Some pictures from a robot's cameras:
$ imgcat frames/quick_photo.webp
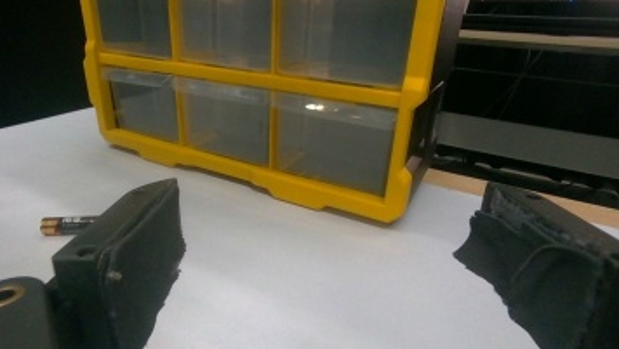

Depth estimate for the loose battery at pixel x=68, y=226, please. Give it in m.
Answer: 0.298
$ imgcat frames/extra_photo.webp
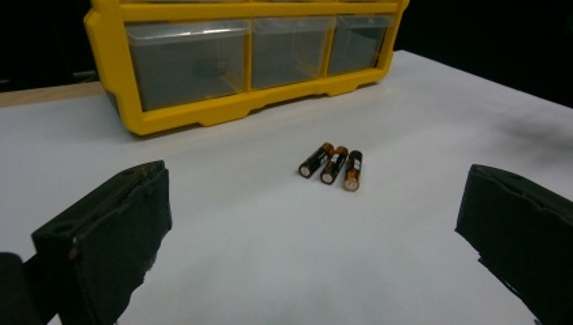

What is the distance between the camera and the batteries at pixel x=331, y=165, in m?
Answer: 0.267
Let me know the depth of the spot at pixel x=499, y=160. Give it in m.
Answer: 0.329
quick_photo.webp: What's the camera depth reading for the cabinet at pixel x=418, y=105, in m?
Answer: 0.291
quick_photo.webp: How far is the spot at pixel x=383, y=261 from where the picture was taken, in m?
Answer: 0.297
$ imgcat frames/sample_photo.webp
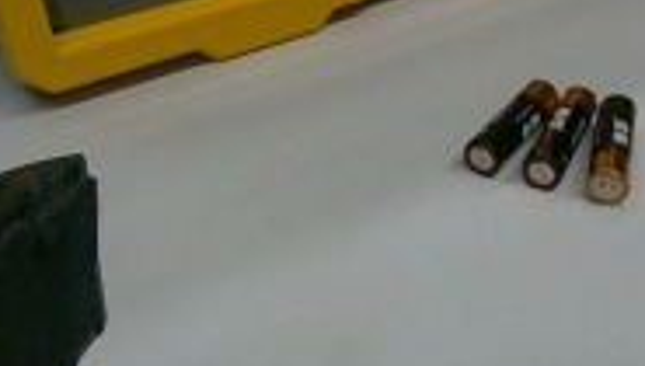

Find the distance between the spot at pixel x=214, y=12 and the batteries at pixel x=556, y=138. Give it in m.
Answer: 0.147
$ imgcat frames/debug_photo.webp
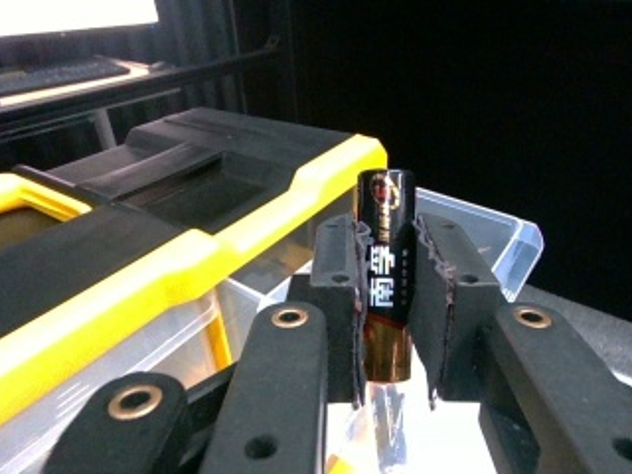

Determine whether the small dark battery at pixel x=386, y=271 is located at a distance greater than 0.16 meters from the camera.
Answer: Nope
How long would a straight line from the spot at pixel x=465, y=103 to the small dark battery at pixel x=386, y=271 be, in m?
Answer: 1.167
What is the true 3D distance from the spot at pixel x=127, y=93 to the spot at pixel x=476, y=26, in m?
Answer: 0.881
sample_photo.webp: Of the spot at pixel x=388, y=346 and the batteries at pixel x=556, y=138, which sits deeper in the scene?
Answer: batteries at pixel x=556, y=138
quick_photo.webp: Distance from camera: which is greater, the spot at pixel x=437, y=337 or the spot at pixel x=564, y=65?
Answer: spot at pixel x=564, y=65
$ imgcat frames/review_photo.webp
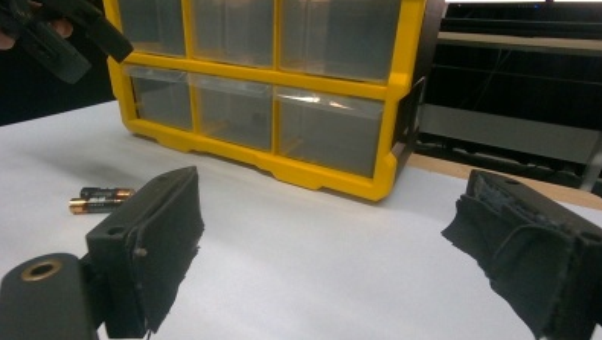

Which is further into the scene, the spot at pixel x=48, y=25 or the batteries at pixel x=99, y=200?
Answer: batteries at pixel x=99, y=200
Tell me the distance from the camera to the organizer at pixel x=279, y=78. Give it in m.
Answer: 0.338
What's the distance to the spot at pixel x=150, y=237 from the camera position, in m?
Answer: 0.071
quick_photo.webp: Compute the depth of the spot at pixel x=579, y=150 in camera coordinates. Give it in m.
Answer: 1.526
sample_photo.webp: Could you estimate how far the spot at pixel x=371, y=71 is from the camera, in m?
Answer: 0.316
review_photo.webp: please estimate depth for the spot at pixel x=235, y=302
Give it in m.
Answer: 0.224
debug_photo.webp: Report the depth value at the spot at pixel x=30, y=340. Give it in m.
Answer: 0.124
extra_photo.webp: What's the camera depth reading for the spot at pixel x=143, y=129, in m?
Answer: 0.283
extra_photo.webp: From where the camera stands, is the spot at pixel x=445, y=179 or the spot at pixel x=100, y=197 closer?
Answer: spot at pixel x=100, y=197
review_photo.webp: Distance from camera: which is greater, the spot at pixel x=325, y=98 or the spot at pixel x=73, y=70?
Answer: spot at pixel x=325, y=98
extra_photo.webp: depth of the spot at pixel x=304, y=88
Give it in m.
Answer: 0.387
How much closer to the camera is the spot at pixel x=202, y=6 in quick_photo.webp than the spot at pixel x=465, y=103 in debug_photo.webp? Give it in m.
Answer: 0.777
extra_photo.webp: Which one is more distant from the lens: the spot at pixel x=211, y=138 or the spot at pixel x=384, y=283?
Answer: spot at pixel x=211, y=138
